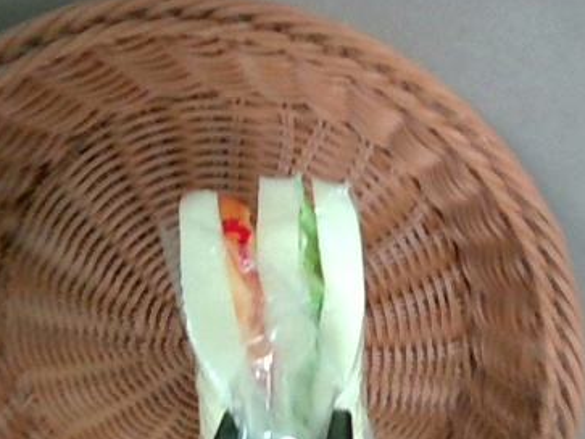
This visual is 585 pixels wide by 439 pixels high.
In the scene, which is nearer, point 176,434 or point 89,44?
point 89,44

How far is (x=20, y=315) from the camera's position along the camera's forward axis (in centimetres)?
30.0

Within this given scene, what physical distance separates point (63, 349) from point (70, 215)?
0.210 ft

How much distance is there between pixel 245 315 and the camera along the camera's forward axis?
15.6 centimetres

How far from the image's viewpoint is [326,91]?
0.238m

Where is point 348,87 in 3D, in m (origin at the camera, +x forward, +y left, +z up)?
(0.225, -0.021, 0.048)

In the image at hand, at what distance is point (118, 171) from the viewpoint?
0.274m

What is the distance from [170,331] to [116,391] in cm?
4.1

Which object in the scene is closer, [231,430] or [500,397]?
[231,430]

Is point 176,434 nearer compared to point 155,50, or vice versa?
point 155,50

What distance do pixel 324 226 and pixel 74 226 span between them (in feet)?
0.501

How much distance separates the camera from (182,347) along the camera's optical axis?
0.291 m

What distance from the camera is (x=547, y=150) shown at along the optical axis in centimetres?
25.8

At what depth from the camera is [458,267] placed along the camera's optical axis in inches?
10.40

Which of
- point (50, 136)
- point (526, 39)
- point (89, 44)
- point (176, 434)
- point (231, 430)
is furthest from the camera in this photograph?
point (176, 434)

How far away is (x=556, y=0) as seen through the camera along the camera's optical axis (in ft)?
0.793

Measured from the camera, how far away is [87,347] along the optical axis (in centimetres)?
29.9

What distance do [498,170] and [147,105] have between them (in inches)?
5.70

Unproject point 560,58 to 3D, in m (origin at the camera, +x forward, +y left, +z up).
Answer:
(0.247, -0.112, 0.067)

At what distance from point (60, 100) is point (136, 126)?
31 mm

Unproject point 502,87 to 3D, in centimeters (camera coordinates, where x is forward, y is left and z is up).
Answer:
(25.4, -8.8, 5.6)

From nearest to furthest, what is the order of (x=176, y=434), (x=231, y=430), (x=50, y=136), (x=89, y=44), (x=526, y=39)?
(x=231, y=430)
(x=89, y=44)
(x=526, y=39)
(x=50, y=136)
(x=176, y=434)

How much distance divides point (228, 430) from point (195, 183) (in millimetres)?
145
